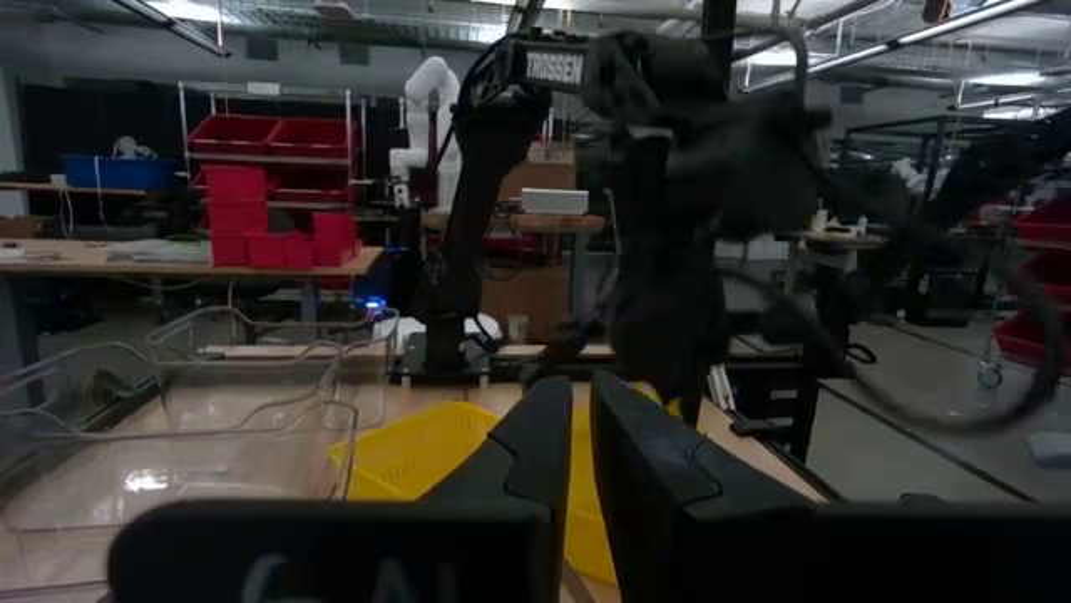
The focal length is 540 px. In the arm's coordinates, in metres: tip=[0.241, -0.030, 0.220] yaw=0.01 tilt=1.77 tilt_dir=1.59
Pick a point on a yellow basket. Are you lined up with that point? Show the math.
Yellow basket: at (410, 451)
Going straight down, the gripper lands: below the picture
Gap right in the picture ≈ -0.120 m
Gap up in the picture ≈ 0.353 m
Picture right, in the arm's axes = (cos(yaw), sin(yaw)) = (cos(0.01), sin(0.01)) = (1.000, 0.010)
Picture up, in the arm's axes = (-sin(yaw), cos(yaw)) = (-0.010, 1.000)
Move = gap right × picture right + gap up × picture up = -0.120 × (1.000, 0.010) + 0.353 × (-0.010, 1.000) = (-0.124, 0.352) m
Goal = tip + move = (0.241, -0.030) + (-0.124, 0.352) = (0.117, 0.322) m
Length of the move = √((-0.124)² + 0.352²) = 0.373 m
Lined up (within 0.02 m)? 0.373 ≥ 0.02, so no
